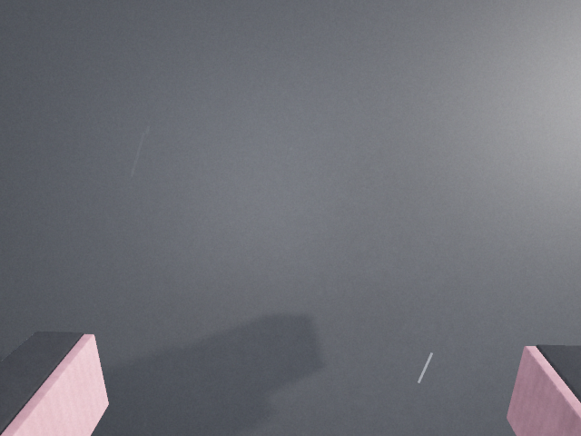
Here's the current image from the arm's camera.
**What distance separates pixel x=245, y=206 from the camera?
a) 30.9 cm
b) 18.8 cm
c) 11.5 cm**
c

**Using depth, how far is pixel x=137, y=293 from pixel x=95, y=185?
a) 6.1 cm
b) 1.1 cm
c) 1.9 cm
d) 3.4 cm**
d

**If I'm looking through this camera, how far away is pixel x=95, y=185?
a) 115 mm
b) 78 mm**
a

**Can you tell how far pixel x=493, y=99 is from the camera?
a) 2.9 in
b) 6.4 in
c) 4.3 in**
c

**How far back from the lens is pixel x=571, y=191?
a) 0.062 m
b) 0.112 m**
b

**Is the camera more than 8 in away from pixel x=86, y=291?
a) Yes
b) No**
b

